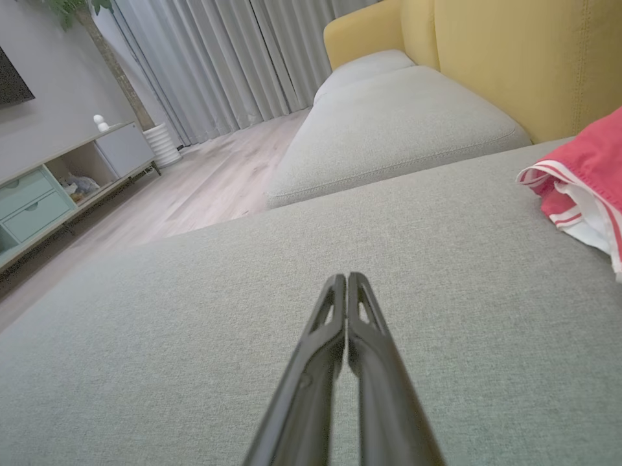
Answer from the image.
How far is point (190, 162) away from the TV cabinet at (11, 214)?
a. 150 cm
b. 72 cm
a
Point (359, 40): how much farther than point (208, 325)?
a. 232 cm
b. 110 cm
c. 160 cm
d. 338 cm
a
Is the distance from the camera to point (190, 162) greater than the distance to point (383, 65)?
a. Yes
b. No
a
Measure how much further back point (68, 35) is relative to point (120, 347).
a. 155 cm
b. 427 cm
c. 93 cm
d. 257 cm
d
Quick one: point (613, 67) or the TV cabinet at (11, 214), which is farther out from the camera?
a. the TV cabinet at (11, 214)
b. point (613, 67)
a
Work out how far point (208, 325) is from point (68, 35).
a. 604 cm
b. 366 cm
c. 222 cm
b
